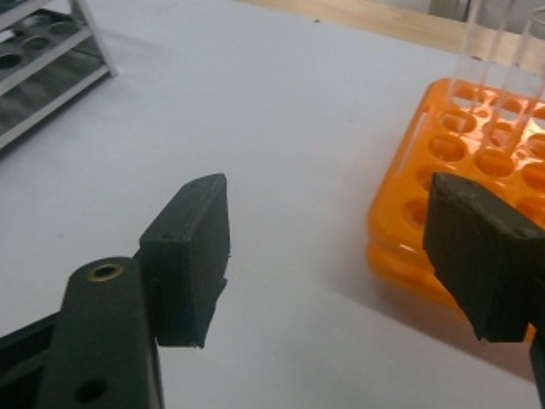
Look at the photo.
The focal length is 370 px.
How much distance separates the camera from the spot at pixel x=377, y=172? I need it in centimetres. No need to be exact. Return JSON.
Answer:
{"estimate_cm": 23}
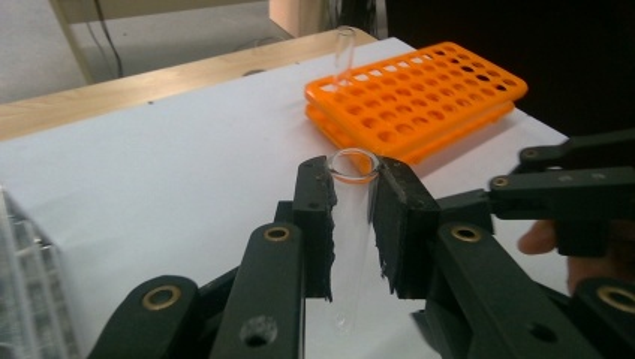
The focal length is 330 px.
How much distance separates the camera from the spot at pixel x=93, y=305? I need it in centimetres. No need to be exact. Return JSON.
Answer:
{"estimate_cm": 21}
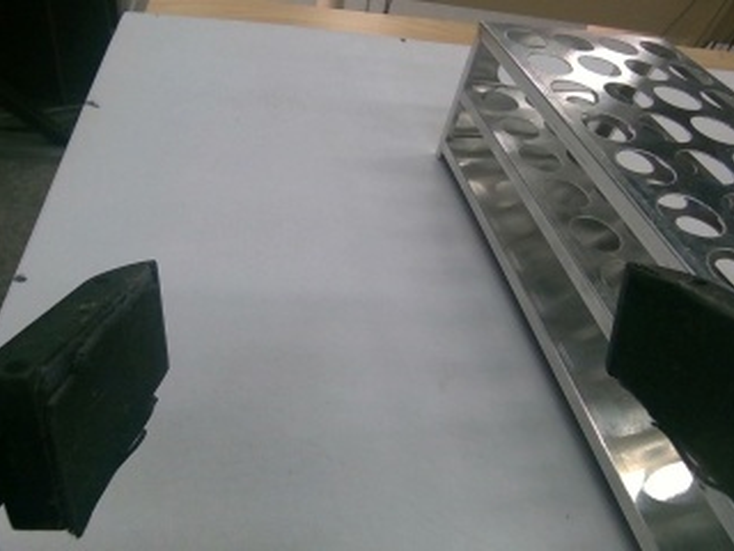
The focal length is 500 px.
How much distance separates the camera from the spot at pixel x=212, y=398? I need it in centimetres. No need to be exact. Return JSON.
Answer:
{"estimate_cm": 16}
